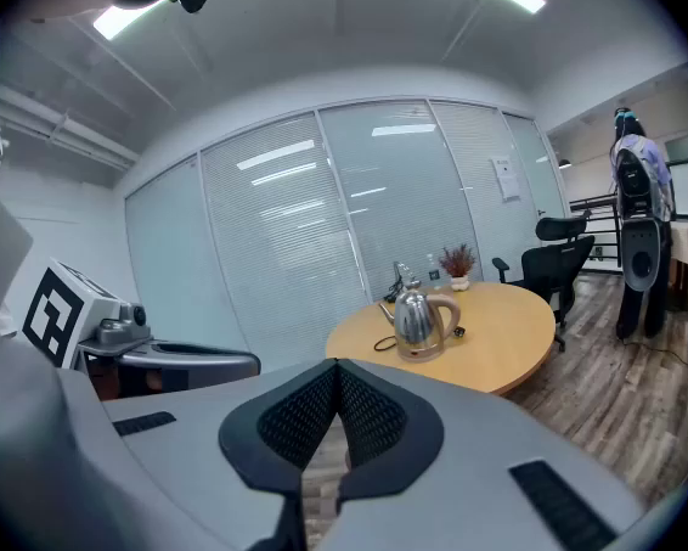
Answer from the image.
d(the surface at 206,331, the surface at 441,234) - 6.9 feet
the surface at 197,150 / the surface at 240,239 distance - 3.1 feet
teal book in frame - no
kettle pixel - 421,319
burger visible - no
